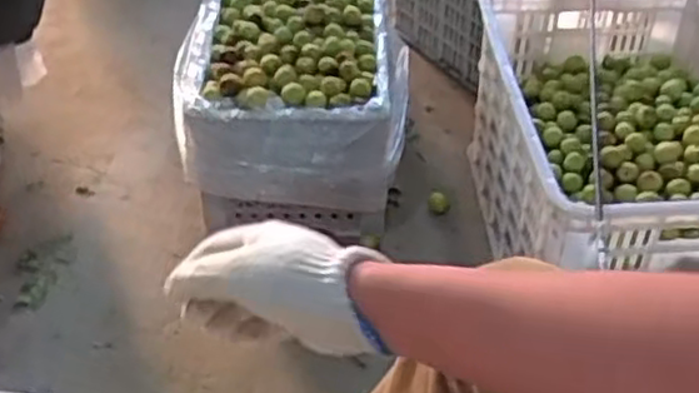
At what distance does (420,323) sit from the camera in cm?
48.7

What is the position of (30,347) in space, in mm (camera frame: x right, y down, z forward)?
(-445, 212, 1205)

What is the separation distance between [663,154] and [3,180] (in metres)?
1.066

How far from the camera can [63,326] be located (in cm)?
122.0

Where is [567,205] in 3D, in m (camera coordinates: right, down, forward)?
(0.248, 0.011, 0.940)

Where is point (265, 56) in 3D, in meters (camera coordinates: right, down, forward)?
(-0.121, -0.203, 1.247)

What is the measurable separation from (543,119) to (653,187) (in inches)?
8.16

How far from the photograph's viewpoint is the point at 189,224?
1389mm

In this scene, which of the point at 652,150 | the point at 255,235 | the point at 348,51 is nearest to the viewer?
the point at 255,235

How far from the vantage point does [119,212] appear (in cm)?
139.8

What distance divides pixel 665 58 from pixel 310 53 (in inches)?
25.20

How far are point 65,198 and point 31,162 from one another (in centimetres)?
16.1

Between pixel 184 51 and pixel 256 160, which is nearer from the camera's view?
pixel 256 160

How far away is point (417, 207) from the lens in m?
1.392

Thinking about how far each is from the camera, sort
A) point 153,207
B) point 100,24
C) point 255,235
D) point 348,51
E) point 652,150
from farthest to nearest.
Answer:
point 100,24, point 153,207, point 348,51, point 652,150, point 255,235

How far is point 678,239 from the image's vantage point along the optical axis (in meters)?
0.989

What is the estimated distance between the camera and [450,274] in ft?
1.654

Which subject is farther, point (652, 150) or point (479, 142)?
point (479, 142)

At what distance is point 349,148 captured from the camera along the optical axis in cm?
121.1

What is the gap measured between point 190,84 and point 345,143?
0.769ft

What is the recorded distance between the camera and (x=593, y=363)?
458 mm

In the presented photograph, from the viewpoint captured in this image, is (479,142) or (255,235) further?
(479,142)

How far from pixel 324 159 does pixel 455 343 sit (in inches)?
29.43
